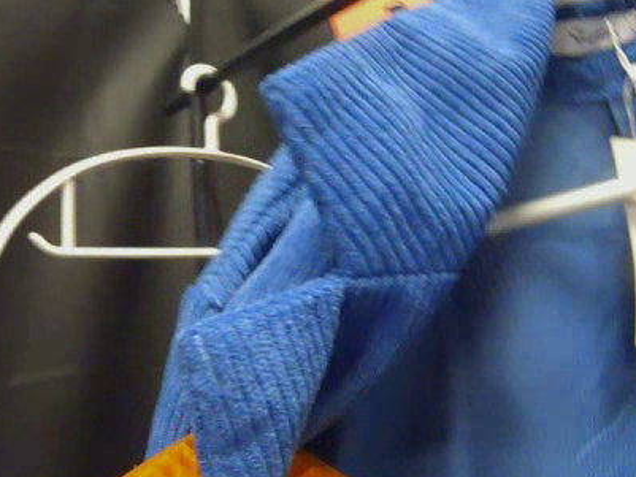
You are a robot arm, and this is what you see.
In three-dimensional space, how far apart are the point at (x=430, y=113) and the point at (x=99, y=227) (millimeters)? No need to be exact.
679 mm
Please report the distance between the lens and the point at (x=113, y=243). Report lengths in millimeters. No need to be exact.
717 mm
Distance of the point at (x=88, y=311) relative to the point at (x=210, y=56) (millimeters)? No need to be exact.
610 mm
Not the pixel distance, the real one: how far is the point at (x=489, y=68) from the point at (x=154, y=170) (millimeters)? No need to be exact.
775 mm
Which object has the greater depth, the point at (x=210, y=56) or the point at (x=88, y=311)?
The point at (x=210, y=56)
